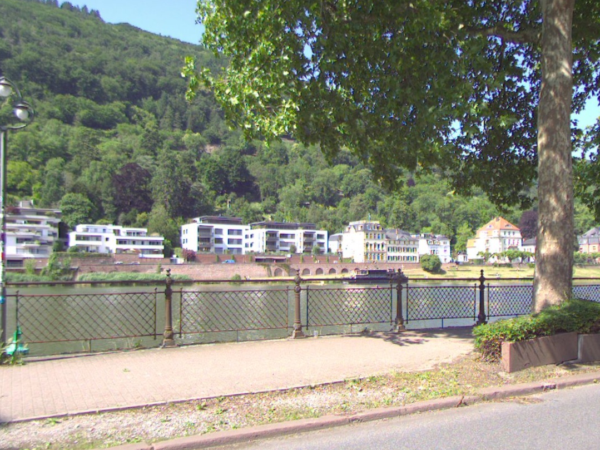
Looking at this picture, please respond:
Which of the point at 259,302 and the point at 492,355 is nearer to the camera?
the point at 492,355

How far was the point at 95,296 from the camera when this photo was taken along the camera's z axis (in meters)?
8.89

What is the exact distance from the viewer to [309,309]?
10632 millimetres

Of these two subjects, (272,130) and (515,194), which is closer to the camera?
(272,130)

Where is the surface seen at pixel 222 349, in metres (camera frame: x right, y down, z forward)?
(-1.25, 1.94, 8.81)

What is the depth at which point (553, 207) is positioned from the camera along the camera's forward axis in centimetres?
929

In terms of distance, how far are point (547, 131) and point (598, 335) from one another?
3388 mm

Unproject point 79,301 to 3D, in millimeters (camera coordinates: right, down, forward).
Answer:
(-3465, 1166, 8725)

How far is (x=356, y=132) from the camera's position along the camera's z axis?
32.4 feet

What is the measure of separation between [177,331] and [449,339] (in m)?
4.81

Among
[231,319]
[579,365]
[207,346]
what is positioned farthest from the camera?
[231,319]

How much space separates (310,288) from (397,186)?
2.54 meters

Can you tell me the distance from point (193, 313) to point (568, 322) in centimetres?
614

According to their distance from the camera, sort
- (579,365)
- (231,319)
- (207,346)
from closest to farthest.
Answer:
1. (579,365)
2. (207,346)
3. (231,319)

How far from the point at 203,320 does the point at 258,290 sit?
1173mm

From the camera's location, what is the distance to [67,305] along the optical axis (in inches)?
342

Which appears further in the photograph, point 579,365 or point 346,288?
point 346,288

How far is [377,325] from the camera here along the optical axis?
11698 mm

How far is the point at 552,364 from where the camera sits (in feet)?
25.4

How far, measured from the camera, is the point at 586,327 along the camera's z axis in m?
8.34

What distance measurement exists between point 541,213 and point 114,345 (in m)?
7.55

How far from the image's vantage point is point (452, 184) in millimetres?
18428

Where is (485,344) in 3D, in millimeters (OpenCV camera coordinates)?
(2729, 1677, 7846)
